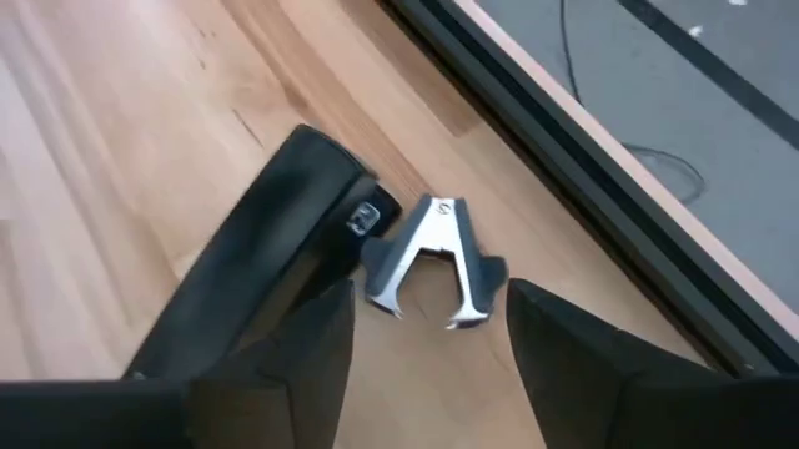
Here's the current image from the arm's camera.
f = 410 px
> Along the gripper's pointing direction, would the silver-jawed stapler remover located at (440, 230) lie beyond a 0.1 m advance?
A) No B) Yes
A) No
